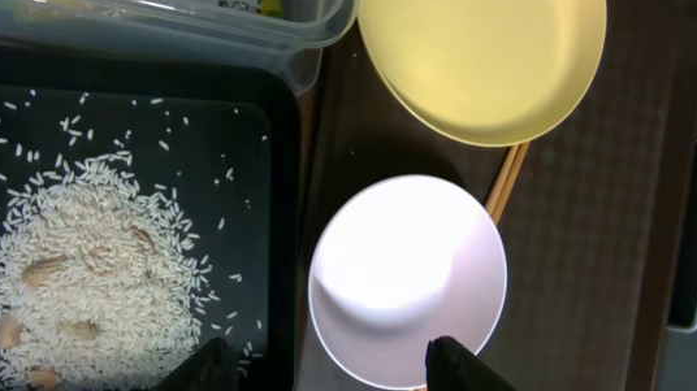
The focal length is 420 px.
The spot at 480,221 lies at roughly two hundred sixty-six millimetres from the camera.
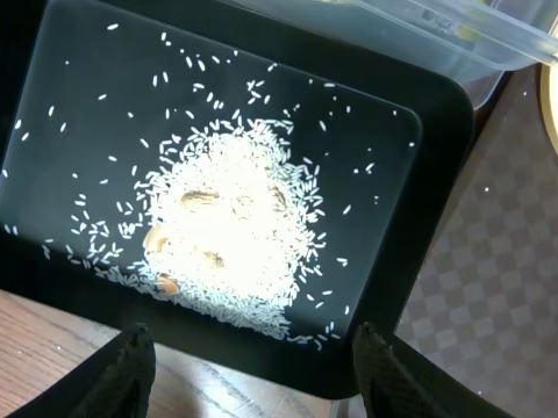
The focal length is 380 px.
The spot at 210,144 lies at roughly two hundred thirty-three millimetres from the camera.
